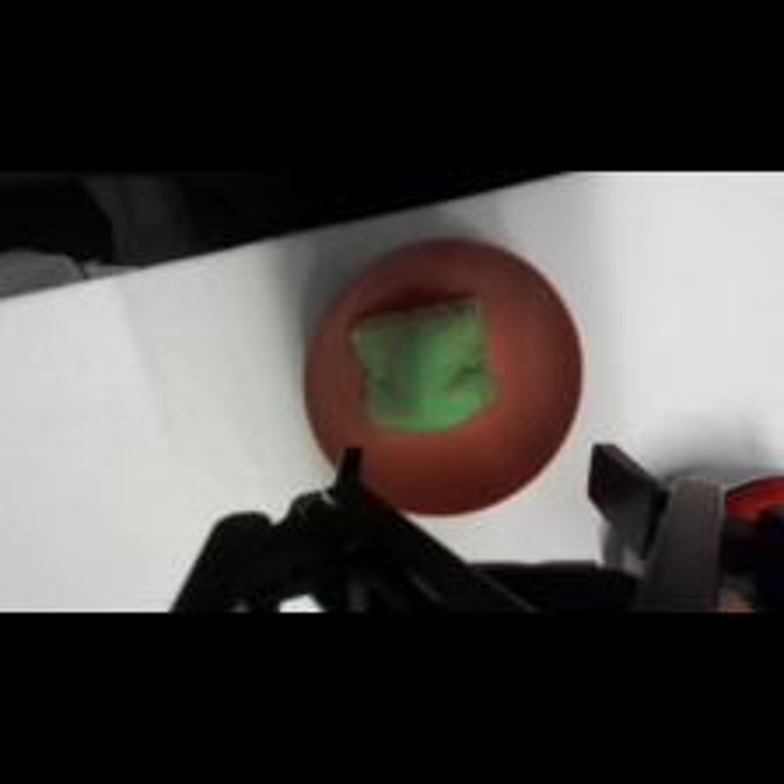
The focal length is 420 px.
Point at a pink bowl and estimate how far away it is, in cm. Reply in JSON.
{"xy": [526, 446], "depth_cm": 29.3}
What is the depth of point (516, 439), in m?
0.30
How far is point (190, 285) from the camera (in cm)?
29.0
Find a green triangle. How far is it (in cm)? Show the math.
Location: (421, 365)
Opposite edges: (413, 308), (435, 428)
Size in the image = sqrt((435 - 413)^2 + (428 - 308)^2) = 122 px
Actual size: about 8.3 cm
Depth = focal length * actual size / size in the image = 420 * 8.3 / 122 = 28.6 cm
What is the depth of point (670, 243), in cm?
31.5
